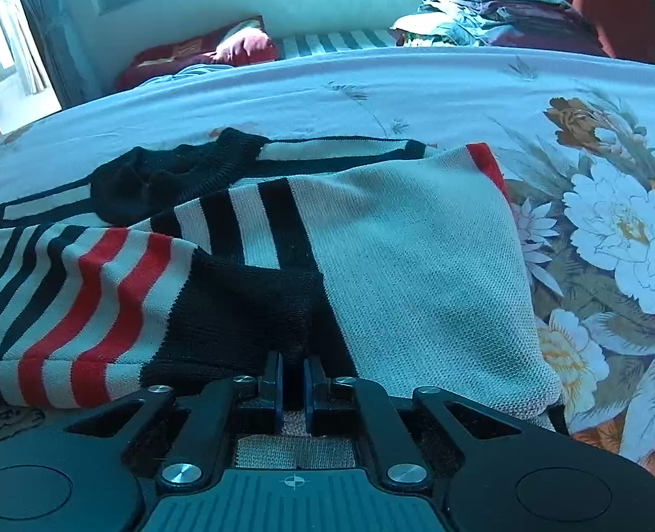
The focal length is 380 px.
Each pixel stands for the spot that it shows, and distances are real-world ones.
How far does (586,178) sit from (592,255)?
0.294 feet

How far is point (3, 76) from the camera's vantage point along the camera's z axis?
8.121 feet

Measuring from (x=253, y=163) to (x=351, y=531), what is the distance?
10.60 inches

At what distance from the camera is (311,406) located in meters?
0.092

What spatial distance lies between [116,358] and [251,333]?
71mm

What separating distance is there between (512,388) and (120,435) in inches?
5.54

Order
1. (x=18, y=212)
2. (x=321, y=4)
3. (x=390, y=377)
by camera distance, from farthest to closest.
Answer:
1. (x=321, y=4)
2. (x=18, y=212)
3. (x=390, y=377)

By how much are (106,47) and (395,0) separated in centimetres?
142.1

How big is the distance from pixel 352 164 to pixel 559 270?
0.158m

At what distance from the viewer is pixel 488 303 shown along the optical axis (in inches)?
6.45

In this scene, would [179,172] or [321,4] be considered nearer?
[179,172]

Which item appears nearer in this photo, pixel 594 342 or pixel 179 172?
pixel 594 342

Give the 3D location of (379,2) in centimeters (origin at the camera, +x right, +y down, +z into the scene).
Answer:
(27.4, -124.7, 149.3)

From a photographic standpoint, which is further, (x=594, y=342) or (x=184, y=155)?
(x=184, y=155)

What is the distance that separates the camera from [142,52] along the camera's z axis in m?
1.417

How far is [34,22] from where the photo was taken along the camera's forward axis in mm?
1155

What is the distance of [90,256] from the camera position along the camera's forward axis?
0.204 metres

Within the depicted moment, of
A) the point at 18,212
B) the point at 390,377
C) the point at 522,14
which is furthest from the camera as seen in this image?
the point at 522,14

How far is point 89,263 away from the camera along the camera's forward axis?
0.200m

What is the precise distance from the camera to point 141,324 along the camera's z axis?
0.177 m

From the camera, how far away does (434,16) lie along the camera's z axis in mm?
1010

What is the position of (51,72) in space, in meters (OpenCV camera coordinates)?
(-1.329, -0.969, 1.337)

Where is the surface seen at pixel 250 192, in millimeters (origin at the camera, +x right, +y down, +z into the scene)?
(-47, -46, 233)
